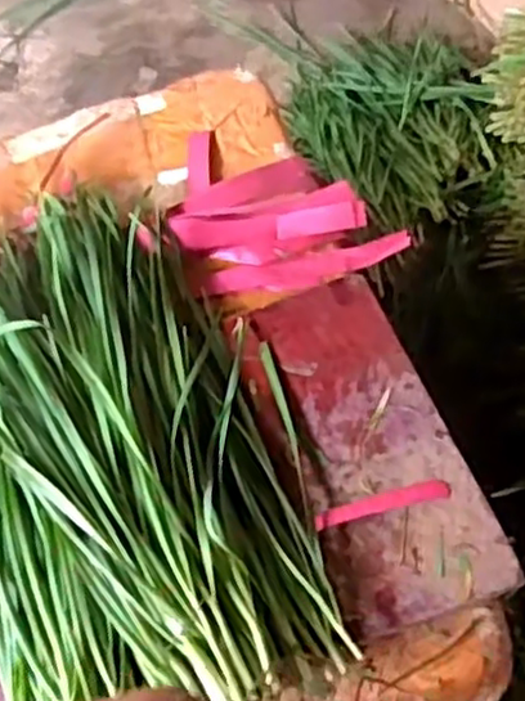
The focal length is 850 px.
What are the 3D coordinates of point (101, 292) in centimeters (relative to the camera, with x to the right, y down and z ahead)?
(-11.9, -4.2, 61.7)

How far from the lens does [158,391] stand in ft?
1.841

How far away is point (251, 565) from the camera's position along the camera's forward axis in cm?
49.4

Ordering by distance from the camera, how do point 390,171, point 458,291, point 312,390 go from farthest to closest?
point 390,171 > point 458,291 > point 312,390

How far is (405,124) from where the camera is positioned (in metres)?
1.044

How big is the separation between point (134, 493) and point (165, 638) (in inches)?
3.55

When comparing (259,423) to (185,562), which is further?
(259,423)

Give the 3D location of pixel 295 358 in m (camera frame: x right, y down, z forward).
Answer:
(0.022, 0.006, 0.602)

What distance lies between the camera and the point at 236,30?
4.222ft

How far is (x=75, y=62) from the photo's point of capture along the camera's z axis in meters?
1.299

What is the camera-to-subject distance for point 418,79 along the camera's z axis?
1.112 metres

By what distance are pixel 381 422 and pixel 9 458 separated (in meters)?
0.245

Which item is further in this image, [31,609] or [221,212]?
[221,212]

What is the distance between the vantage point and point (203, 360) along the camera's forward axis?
593 millimetres

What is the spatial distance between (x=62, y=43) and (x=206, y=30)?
0.764 feet

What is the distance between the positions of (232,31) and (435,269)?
0.597 m

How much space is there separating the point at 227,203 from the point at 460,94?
19.12 inches

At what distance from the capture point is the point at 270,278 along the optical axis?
0.653 m

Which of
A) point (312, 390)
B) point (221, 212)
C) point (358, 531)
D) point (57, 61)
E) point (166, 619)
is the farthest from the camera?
point (57, 61)

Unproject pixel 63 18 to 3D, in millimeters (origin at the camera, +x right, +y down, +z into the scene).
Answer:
(-322, -536, 1359)

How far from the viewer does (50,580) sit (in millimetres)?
506

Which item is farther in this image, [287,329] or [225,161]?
[225,161]

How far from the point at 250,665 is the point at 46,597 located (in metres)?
0.134
